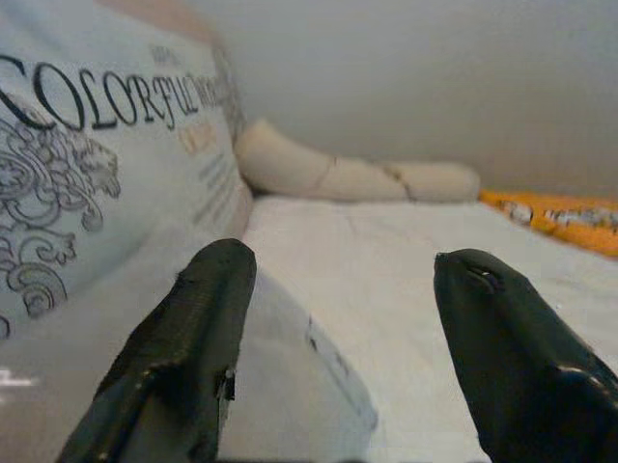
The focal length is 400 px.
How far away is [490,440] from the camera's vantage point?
7.3 centimetres

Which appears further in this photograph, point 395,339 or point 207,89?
point 207,89

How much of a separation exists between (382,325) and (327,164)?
2.093 feet

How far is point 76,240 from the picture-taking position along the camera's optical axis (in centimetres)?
29.3

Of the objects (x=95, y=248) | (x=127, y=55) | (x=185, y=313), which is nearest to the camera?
(x=185, y=313)

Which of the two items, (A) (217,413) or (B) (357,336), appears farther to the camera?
(B) (357,336)

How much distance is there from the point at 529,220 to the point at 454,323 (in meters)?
1.031

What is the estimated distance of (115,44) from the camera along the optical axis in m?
0.450

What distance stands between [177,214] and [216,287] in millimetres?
409

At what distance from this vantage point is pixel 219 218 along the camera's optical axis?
61.1cm

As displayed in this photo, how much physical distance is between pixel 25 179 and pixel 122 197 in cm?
9.8

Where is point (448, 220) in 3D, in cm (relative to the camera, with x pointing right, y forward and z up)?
(33.7, 98.3, 2.9)

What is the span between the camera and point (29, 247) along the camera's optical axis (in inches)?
9.99

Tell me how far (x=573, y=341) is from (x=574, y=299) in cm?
69.7

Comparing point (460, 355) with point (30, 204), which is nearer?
point (460, 355)

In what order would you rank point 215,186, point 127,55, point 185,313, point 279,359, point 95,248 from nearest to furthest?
point 185,313
point 279,359
point 95,248
point 127,55
point 215,186

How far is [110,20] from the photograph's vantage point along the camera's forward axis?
457mm

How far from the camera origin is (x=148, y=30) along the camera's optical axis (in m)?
0.566

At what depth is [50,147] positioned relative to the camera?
293mm

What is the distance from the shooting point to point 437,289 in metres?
0.099

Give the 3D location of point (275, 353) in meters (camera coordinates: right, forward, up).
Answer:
(-0.023, 0.242, -0.074)

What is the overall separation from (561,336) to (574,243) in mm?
978

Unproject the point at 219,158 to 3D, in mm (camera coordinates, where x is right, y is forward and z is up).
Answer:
(-169, 718, 133)
